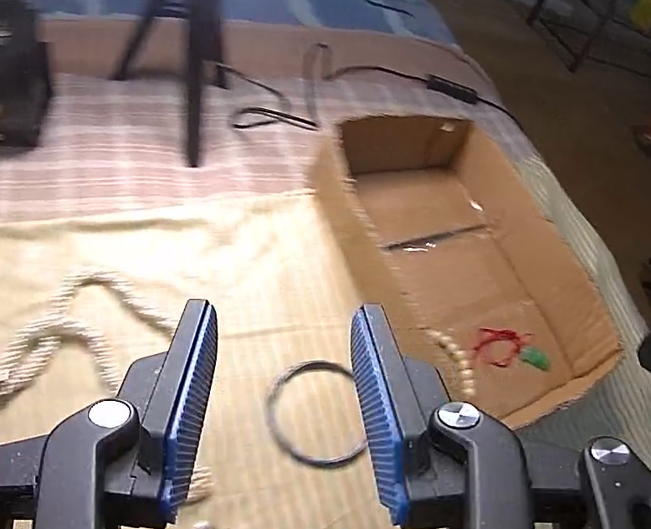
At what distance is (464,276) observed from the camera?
1.379 feet

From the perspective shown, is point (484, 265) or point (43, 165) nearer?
point (43, 165)

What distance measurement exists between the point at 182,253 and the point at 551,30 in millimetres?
2009

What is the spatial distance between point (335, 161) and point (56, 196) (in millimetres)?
207

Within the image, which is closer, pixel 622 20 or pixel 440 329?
pixel 440 329

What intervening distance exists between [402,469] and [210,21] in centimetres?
35.5

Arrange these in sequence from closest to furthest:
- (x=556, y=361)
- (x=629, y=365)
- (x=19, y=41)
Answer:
(x=19, y=41) → (x=556, y=361) → (x=629, y=365)

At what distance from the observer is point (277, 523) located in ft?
0.890

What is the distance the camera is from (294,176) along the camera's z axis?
42.9 cm

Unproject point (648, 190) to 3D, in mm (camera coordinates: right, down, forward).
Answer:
(1017, -189, 1376)

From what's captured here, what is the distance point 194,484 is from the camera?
268mm

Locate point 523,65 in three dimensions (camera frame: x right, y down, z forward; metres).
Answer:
(0.677, -0.639, 1.547)

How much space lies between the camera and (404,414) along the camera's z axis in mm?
83

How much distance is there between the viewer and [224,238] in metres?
0.365

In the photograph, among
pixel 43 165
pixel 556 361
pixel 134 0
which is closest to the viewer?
pixel 43 165

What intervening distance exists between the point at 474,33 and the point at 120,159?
60.52 inches

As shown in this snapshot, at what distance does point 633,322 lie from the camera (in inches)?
18.51

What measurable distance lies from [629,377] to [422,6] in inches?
25.88

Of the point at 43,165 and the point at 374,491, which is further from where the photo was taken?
the point at 43,165

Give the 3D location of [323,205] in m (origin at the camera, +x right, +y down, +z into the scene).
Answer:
(-0.002, -0.046, 0.401)

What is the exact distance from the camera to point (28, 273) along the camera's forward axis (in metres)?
0.296

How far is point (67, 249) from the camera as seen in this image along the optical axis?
0.316m

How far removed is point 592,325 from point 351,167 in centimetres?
24.4
